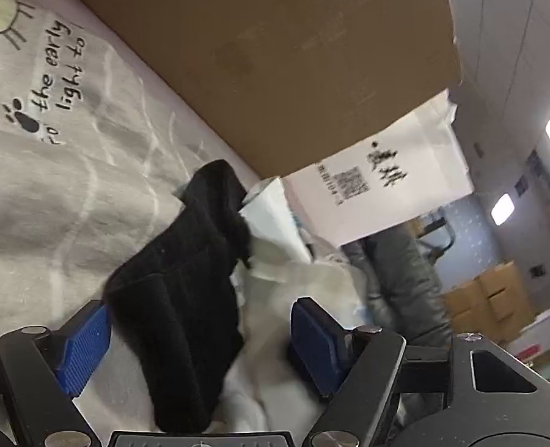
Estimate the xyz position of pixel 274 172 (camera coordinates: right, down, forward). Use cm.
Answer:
(-0.1, -5.9, 53.4)

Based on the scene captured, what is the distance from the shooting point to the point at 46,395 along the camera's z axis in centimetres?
6.9

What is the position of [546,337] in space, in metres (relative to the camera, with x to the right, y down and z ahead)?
(2.850, 1.196, 4.036)

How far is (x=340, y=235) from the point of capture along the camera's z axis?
2.359 feet

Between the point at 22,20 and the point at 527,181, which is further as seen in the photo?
the point at 527,181

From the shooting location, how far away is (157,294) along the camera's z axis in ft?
0.552

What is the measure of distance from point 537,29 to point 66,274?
3.728 m

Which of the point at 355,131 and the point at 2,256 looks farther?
the point at 355,131

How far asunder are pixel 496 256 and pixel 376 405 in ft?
19.864

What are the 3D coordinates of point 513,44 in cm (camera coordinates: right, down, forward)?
(214.5, -149.4, 338.2)

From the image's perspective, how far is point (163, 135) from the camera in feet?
0.965

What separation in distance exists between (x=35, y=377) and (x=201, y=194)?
0.723 feet

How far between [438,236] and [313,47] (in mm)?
2772

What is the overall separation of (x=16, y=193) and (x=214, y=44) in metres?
0.280

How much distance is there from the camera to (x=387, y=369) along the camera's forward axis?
87 mm

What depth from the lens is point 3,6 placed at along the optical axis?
0.548 feet

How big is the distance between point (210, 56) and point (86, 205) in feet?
0.841

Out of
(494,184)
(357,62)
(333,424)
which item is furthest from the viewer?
(494,184)

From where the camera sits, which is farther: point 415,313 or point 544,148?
point 544,148

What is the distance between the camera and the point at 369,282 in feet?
5.397

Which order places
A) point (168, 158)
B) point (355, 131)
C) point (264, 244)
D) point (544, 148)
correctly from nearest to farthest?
1. point (168, 158)
2. point (264, 244)
3. point (355, 131)
4. point (544, 148)

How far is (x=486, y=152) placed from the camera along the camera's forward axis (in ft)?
17.717

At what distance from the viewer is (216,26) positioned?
1.116 ft
